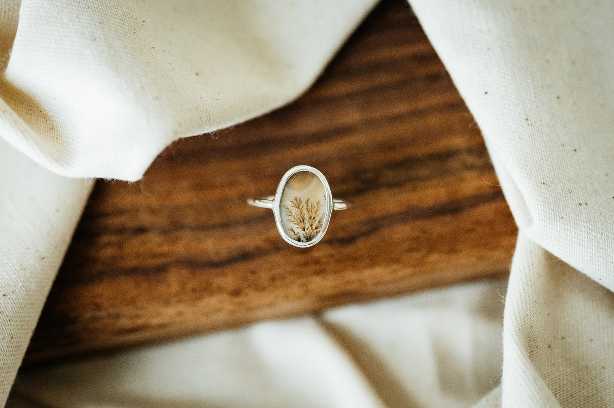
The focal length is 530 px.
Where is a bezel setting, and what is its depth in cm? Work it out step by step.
Location: (278, 205)
Opposite edges: (301, 247), (303, 165)
Size in pixels = sqrt((303 - 301)^2 + (247 - 165)^2) = 82 px
Actual size ≈ 1.6 cm
Depth = focal length * actual size / size in pixels = 530 * 1.6 / 82 = 10.3 cm
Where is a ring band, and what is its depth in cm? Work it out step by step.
Location: (270, 199)
Opposite edges: (247, 201), (349, 205)
Size in pixels = sqrt((349 - 247)^2 + (205 - 201)^2) = 102 px
Actual size ≈ 2.0 cm
Depth = focal length * actual size / size in pixels = 530 * 2.0 / 102 = 10.4 cm
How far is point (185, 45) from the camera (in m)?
0.101
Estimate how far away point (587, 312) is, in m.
0.103
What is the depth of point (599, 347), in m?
0.100
